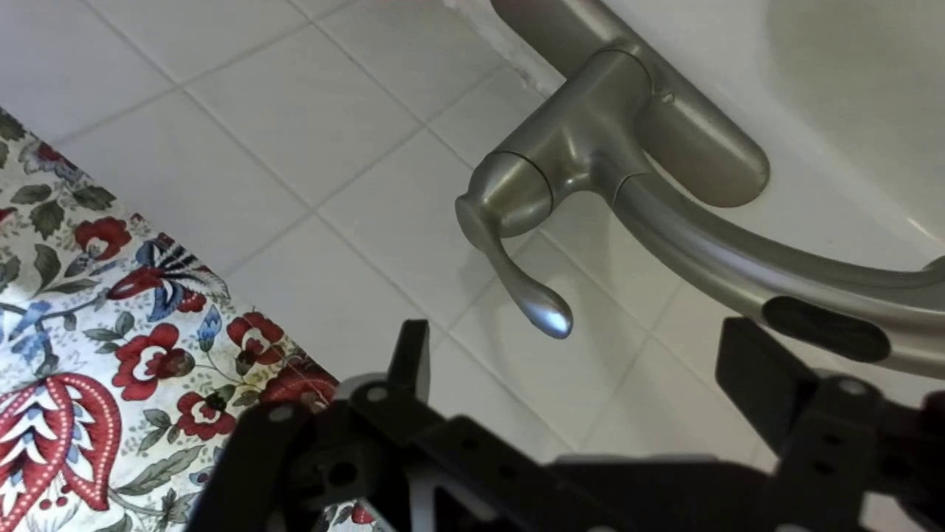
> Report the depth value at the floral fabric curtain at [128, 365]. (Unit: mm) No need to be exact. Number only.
200
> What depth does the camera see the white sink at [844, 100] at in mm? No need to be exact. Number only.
330
